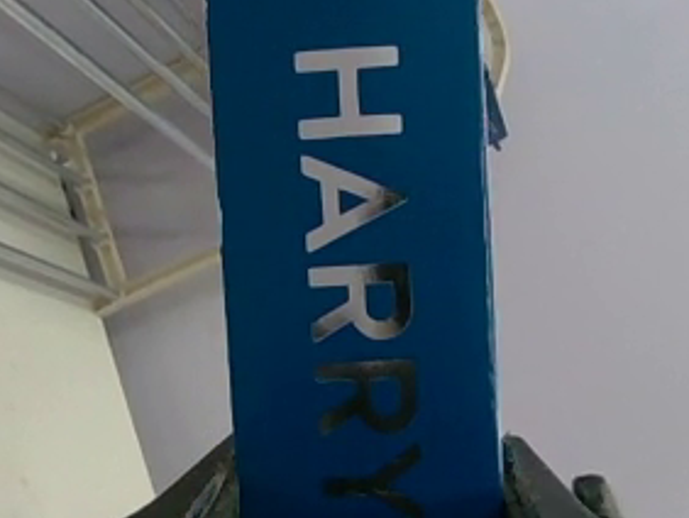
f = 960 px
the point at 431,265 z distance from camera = 11.4 cm.
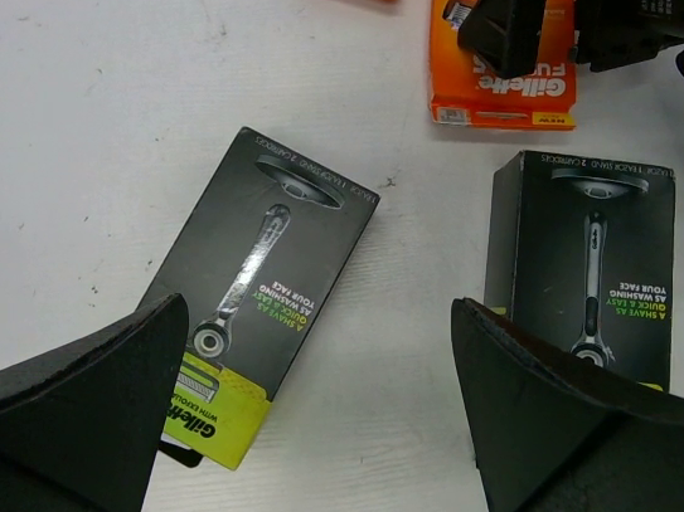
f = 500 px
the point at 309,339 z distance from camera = 34.1 cm.
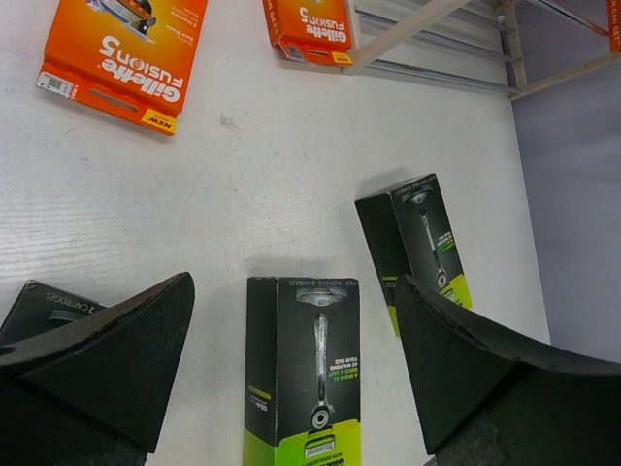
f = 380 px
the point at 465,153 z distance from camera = 61.8 cm.
